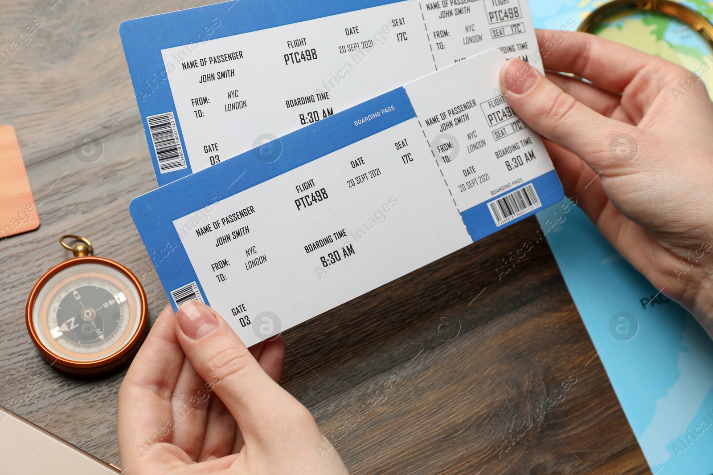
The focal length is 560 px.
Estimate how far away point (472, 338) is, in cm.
29.0
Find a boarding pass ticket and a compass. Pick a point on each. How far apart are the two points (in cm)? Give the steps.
Boarding pass ticket: pixel (348, 202), depth ~ 24.7 cm
Compass: pixel (86, 313), depth ~ 26.1 cm
Difference in the image plane ~ 13.3 cm
Depth difference = 26.1 - 24.7 = 1.4 cm
Distance = sqrt(difference in the image plane**2 + depth difference**2) = sqrt(13.3**2 + 1.4**2) = 13.4 cm
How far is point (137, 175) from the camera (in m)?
0.288
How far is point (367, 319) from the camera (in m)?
0.285
